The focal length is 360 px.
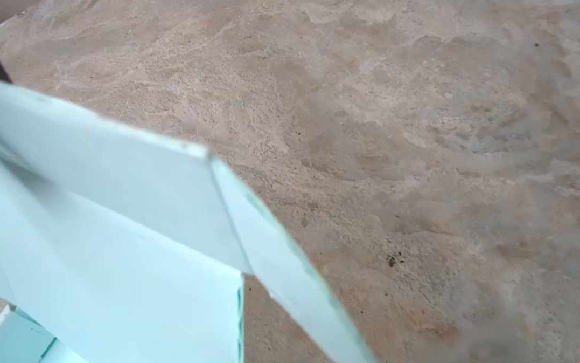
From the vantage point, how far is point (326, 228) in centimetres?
25.7

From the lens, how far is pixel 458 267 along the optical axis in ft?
0.779

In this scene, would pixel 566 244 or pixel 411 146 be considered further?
pixel 411 146

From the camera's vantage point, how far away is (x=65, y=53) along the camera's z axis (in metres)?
0.396

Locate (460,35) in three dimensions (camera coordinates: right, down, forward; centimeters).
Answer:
(13.3, -11.0, 32.5)

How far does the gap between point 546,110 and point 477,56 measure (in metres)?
0.061

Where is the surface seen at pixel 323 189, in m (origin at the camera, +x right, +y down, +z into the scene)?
(0.021, 0.007, 0.272)

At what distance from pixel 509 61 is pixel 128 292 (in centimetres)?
31.1

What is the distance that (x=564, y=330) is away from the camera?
21.8 centimetres

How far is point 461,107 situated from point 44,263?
0.284 m

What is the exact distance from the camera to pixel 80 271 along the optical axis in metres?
0.124

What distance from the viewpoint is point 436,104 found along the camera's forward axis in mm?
295

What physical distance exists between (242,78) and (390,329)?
0.228m

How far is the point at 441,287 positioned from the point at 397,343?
0.136 feet

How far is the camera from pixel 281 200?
27.1 centimetres

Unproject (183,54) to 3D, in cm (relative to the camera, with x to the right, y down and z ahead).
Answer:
(-11.3, -12.1, 36.3)

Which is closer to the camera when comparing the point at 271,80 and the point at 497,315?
the point at 497,315

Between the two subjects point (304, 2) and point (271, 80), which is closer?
point (271, 80)

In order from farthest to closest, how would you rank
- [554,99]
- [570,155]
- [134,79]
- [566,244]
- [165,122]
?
[134,79] → [165,122] → [554,99] → [570,155] → [566,244]

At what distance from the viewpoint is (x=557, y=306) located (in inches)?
8.80

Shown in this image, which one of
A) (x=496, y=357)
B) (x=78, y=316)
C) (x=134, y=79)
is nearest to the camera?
(x=78, y=316)

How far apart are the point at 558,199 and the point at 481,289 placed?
2.90 inches

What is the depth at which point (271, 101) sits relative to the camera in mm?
317
